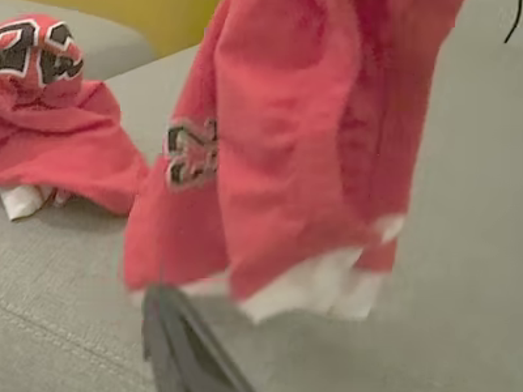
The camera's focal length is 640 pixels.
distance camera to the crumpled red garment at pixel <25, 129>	44.8 cm
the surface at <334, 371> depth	39.0 cm
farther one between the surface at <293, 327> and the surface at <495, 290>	the surface at <495, 290>
